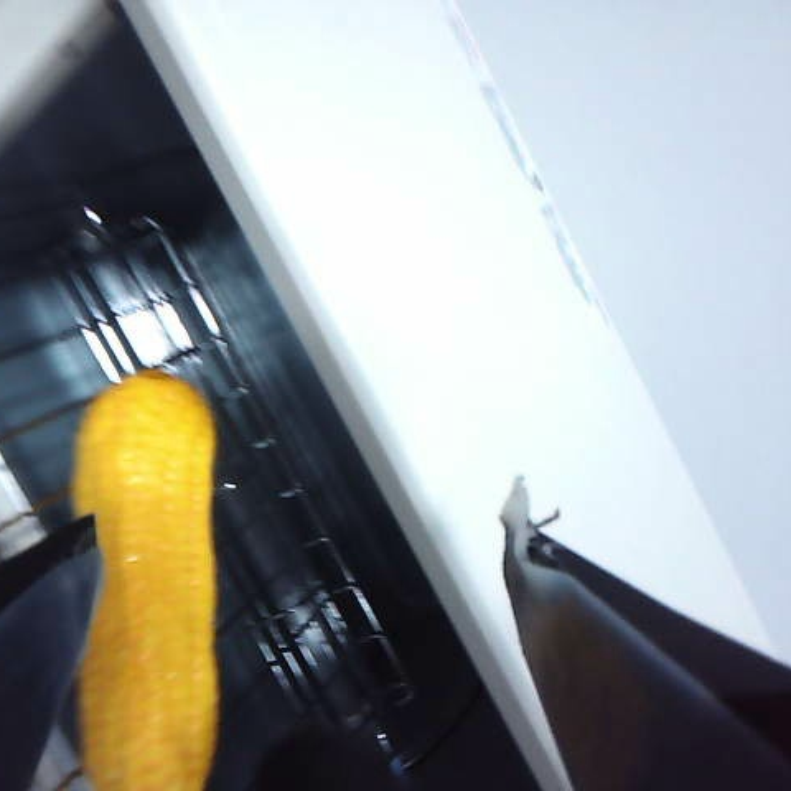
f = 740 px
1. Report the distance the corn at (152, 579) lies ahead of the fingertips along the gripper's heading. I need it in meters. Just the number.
0.057
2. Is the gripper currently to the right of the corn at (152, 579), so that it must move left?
yep
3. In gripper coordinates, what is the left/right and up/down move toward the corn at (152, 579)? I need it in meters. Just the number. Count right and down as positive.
[-0.043, 0.049]
